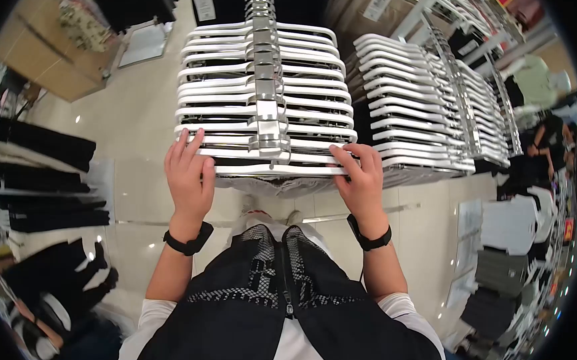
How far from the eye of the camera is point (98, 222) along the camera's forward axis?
3.876ft

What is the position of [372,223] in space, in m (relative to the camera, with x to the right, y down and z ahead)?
(0.150, 0.078, 0.339)

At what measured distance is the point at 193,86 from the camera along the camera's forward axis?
335mm

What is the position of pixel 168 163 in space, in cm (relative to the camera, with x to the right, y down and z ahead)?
(-20.3, -2.7, 30.4)

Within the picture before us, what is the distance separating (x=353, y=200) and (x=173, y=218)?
0.317 meters

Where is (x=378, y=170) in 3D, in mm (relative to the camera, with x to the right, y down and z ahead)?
(151, -15, 321)

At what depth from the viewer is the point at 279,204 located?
1.499m

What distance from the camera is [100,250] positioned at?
116.8cm

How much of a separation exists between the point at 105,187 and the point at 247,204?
3.987 ft

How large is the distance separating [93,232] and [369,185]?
7.068ft

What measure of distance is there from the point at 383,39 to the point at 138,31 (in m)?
2.516

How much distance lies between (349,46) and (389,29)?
158 mm

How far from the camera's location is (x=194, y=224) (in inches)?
12.72

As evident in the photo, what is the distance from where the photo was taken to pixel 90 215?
117.0 cm

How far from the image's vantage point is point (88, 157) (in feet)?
2.902

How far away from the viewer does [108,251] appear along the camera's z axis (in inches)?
47.97

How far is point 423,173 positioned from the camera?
467 millimetres
